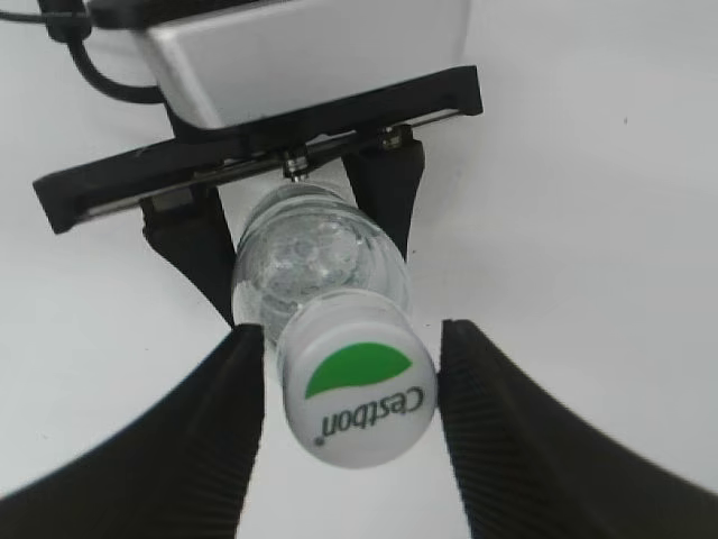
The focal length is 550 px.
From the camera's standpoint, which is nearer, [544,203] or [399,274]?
[399,274]

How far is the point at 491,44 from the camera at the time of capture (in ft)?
0.892

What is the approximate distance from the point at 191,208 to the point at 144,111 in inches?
3.63

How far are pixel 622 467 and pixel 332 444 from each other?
0.177 feet

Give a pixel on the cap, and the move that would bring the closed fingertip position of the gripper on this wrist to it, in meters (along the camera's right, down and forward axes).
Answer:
(356, 383), offset (0.000, 0.000, -0.017)

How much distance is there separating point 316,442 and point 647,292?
26.3 cm

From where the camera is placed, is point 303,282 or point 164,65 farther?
point 303,282

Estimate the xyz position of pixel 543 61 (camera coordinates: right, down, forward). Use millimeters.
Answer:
(91, -94, 278)

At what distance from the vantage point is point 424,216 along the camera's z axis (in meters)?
0.284

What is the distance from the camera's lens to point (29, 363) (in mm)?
267

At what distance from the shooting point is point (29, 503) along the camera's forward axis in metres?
0.062

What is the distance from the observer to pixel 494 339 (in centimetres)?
30.1

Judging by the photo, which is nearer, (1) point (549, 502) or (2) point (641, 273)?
(1) point (549, 502)

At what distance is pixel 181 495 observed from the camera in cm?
6.8

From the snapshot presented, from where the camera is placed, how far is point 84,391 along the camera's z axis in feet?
0.894

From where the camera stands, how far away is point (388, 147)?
19.5cm

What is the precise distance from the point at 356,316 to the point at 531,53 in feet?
0.720

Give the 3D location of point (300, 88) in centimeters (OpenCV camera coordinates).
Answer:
(-1.3, -3.4, 11.6)
